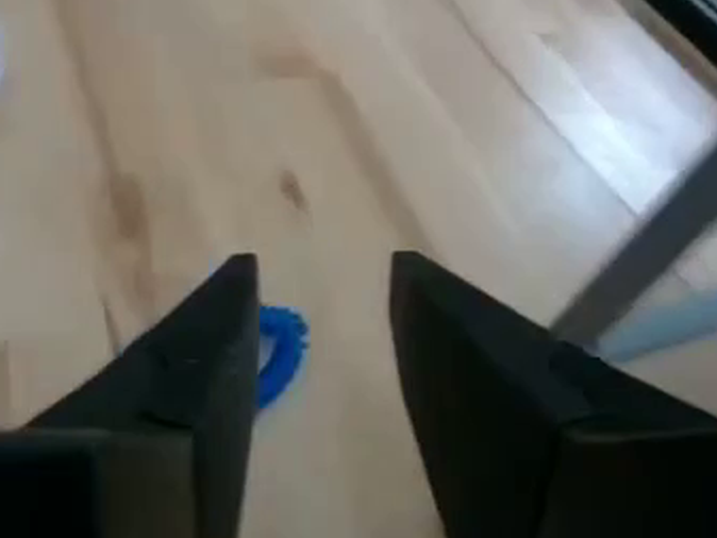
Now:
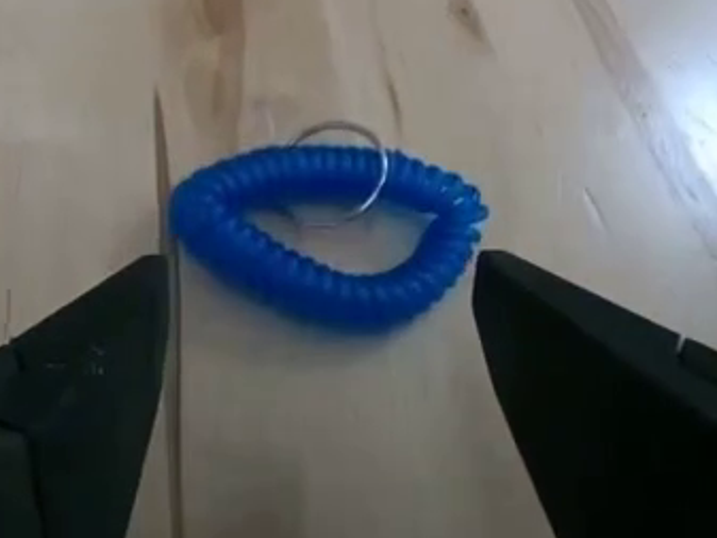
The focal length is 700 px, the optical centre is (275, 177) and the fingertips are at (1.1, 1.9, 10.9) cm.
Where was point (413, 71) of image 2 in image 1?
[261, 238]
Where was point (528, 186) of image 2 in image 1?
[338, 307]
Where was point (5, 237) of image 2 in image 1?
[28, 402]
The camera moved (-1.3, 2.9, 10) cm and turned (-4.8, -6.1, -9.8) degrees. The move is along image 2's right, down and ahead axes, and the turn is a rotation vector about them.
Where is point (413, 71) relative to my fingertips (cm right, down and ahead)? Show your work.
Same point in image 1: (261, 238)
Lens distortion: small
Without the rotation = (261, 238) rotated by (4.8, 6.1, 9.8) degrees = (330, 183)
Shift in y = 183 - 71 = 112 px
Pixels from centre = 183 - 177 = 6 px
Depth = (focal length * move down - pixels from centre * move ahead) / shift = (700 * 2.9 - 6 * 10) / 112 = (2030 - 60) / 112 = 1970 / 112 = 17.6 cm
Right of the camera = (x - centre x) * depth / focal length = (413 - 275) * 17.6 / 700 = 3.5 cm
Down from the camera = (y - centre y) * depth / focal length = (71 - 177) * 17.6 / 700 = -2.7 cm
From the fingertips = (right, down, depth) - fingertips = (3.5, -2.7, 17.6) - (1.1, 1.9, 10.9) = (2.4, -4.6, 6.7) cm
If I closed now, would that point be between the fingertips? no
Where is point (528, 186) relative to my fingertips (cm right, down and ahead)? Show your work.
Same point in image 1: (338, 307)
Lens distortion: small
Without the rotation = (338, 307) rotated by (4.8, 6.1, 9.8) degrees = (394, 264)
Shift in x = 394 - 528 = -134 px
Pixels from centre = 394 - 275 = 119 px
Depth = (focal length * move right - pixels from centre * move ahead) / shift = (700 * (-1.3) - 119 * 10) / (-134) = (-910 - 1190) / (-134) = -2100 / (-134) = 15.7 cm
Right of the camera = (x - centre x) * depth / focal length = (528 - 275) * 15.7 / 700 = 5.7 cm
Down from the camera = (y - centre y) * depth / focal length = (186 - 177) * 15.7 / 700 = 0.2 cm
From the fingertips = (right, down, depth) - fingertips = (5.7, 0.2, 15.7) - (1.1, 1.9, 10.9) = (4.6, -1.7, 4.8) cm
If I closed now, would that point be between the fingertips? no
